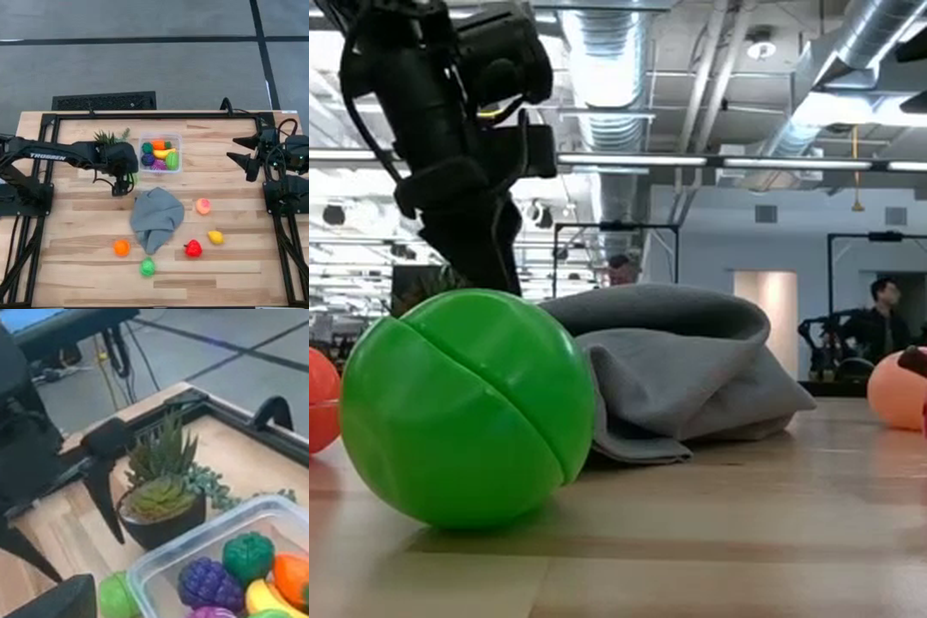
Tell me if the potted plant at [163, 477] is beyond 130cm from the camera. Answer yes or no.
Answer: No
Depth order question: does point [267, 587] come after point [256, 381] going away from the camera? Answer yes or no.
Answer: No
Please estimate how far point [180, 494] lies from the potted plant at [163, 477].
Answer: 3cm
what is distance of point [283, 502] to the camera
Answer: 48cm
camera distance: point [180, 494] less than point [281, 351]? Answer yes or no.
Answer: Yes
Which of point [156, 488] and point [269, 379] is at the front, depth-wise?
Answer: Point [156, 488]
